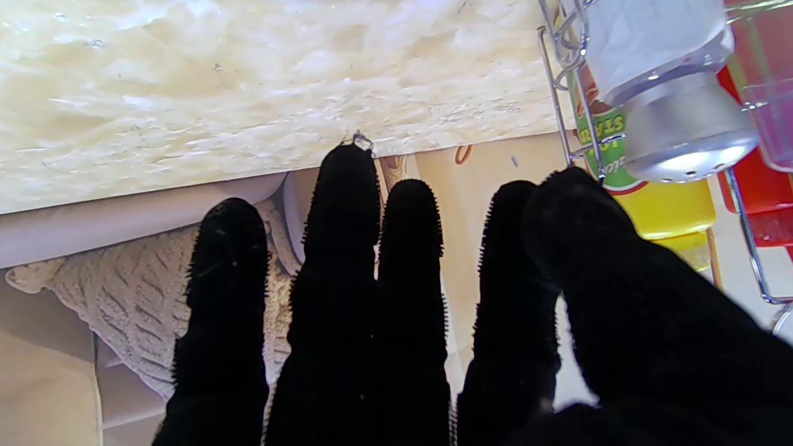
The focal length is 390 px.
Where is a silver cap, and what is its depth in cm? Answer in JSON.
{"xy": [691, 132], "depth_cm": 11.7}
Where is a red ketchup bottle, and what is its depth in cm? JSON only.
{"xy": [763, 183], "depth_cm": 17.3}
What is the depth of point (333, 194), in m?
0.089
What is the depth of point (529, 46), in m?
0.230
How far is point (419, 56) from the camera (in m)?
0.214
